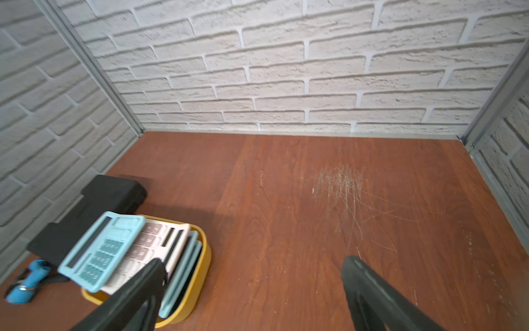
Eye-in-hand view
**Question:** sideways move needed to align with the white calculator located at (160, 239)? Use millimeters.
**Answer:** 175 mm left

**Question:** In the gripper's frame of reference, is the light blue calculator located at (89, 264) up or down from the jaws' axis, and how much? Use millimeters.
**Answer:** 204 mm down

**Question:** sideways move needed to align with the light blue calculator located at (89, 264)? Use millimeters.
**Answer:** 289 mm left

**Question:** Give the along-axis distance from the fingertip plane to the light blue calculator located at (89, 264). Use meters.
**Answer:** 0.148 m

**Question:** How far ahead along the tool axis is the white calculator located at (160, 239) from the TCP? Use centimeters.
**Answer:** 18.1 cm

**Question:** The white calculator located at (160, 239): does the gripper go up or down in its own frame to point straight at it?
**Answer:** down

